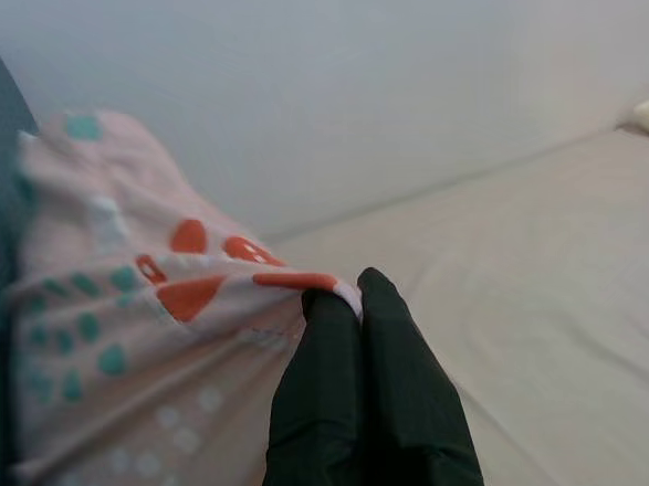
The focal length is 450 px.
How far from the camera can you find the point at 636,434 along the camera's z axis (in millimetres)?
511

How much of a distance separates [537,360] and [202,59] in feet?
1.998

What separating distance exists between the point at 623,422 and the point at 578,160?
0.671 m

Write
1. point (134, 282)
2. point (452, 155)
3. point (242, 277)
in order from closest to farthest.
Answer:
point (242, 277), point (134, 282), point (452, 155)

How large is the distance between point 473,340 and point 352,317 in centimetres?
59.6

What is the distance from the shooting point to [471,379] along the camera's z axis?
581mm

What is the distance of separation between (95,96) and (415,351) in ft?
2.058

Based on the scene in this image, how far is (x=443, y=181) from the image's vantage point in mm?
959

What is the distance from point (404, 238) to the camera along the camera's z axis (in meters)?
0.817

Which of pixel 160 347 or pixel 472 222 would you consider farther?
pixel 472 222

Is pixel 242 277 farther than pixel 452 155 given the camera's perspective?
No

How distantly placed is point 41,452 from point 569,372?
59.5 cm

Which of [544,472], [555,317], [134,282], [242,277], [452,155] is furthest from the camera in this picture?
[452,155]

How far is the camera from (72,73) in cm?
54.8

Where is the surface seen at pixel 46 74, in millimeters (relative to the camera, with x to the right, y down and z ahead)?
(-340, -207, 537)

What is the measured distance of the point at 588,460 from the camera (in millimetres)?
493

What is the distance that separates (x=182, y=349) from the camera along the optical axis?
0.121 meters

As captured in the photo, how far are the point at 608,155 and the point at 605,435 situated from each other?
74.9cm

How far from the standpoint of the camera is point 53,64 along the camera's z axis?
534mm

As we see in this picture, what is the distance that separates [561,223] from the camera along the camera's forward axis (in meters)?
0.831

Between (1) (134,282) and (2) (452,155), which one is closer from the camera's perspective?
(1) (134,282)

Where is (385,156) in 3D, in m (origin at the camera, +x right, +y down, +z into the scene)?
(0.115, -0.165, 0.856)

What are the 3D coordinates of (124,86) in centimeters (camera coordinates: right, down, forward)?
(-26.5, -20.7, 58.3)
